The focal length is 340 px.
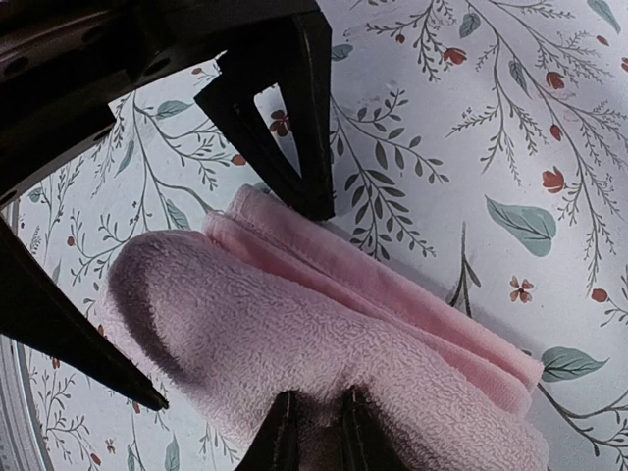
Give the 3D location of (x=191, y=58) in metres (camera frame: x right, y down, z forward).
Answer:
(-0.034, -0.048, 0.079)

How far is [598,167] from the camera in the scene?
0.110 m

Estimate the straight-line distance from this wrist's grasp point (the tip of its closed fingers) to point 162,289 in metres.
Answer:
0.059

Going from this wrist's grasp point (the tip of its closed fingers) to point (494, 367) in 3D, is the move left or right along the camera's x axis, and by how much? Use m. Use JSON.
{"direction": "right", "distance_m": 0.063}

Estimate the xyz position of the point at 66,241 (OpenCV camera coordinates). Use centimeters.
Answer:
(-18.2, 0.6, 19.7)

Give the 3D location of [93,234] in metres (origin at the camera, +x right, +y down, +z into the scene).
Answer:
(-0.147, 0.000, 0.188)

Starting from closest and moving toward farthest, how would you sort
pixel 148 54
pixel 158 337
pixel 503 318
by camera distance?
pixel 148 54
pixel 158 337
pixel 503 318

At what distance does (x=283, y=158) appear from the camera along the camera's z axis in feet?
0.451

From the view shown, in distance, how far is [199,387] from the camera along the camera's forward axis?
0.088 meters

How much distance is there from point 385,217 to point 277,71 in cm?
7.1

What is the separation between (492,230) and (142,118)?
216mm

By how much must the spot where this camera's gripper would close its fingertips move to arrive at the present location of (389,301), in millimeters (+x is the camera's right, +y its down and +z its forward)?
(27, -26, 32)

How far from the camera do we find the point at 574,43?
0.402 ft

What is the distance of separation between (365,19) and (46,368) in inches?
12.73

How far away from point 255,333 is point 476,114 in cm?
12.8

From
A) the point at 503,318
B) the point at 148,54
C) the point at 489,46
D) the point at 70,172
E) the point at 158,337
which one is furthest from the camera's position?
the point at 70,172

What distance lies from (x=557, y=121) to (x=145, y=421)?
259mm

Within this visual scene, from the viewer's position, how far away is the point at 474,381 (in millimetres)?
101

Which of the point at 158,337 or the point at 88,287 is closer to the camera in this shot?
the point at 158,337

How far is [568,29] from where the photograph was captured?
0.409ft

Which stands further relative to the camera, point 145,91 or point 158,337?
point 145,91

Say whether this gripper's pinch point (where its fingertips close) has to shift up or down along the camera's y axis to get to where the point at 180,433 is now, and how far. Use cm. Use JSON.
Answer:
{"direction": "down", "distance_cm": 5.0}

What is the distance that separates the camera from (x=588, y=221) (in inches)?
4.27

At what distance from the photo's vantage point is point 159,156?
0.182 metres

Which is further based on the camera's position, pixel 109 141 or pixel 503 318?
pixel 109 141

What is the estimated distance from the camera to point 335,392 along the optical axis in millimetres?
85

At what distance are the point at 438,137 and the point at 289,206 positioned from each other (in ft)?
0.237
